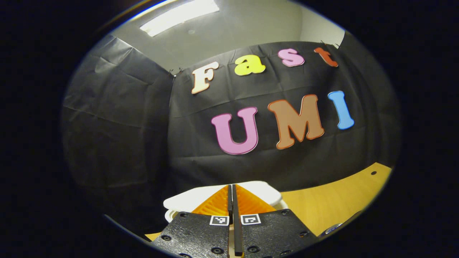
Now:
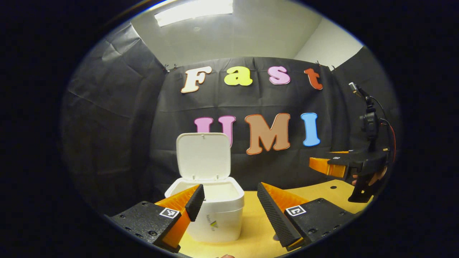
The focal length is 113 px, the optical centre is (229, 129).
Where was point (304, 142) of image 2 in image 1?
[339, 125]
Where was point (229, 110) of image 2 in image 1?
[247, 101]
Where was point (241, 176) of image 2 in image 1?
[275, 176]
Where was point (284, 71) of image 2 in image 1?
[295, 53]
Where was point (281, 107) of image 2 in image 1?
[305, 88]
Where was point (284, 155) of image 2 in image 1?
[319, 144]
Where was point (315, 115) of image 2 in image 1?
[342, 93]
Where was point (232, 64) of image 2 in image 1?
[239, 55]
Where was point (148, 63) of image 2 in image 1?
[150, 70]
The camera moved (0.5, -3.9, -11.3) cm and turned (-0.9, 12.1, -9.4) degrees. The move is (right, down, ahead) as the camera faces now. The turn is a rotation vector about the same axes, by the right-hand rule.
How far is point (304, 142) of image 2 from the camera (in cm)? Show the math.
Match in image 1: (339, 125)
Lens distortion: too large to triangulate
Depth by eye ≈ 68.7 cm
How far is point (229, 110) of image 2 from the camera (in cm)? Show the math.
Match in image 1: (247, 101)
Lens distortion: too large to triangulate
Depth by eye ≈ 80.3 cm
